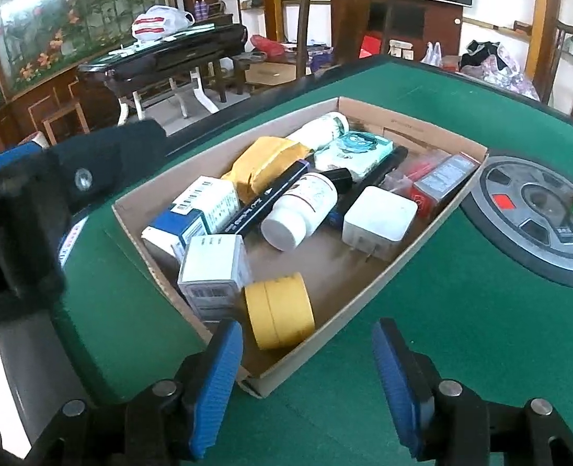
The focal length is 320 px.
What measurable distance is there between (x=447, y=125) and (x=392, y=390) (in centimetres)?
40.4

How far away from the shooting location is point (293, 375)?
168 millimetres

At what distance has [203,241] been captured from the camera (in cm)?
18.2

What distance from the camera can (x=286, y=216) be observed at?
214 mm

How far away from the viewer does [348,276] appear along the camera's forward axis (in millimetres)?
210

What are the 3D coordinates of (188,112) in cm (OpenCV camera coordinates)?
(-74.2, -90.9, 225.3)

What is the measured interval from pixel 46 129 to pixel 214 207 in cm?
244.4

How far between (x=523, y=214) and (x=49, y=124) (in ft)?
8.65

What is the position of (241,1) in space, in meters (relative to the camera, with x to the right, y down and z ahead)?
(-0.433, -2.064, 2.324)

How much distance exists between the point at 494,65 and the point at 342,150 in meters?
1.65

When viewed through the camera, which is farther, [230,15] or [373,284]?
[230,15]

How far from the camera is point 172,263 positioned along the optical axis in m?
0.21

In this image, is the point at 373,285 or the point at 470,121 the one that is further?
the point at 470,121

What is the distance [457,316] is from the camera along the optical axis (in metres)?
0.18

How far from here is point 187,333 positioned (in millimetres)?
193

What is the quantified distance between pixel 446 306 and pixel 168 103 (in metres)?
2.75

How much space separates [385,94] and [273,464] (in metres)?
0.51

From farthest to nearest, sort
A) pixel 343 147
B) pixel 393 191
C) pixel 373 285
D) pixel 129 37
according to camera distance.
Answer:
pixel 129 37, pixel 343 147, pixel 393 191, pixel 373 285

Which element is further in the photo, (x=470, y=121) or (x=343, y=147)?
(x=470, y=121)

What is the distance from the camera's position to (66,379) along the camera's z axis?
157mm

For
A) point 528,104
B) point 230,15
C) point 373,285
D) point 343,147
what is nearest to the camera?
point 373,285

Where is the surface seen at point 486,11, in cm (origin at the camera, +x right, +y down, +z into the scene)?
(121.0, -141.0, 136.4)

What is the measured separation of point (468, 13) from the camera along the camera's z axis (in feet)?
4.78
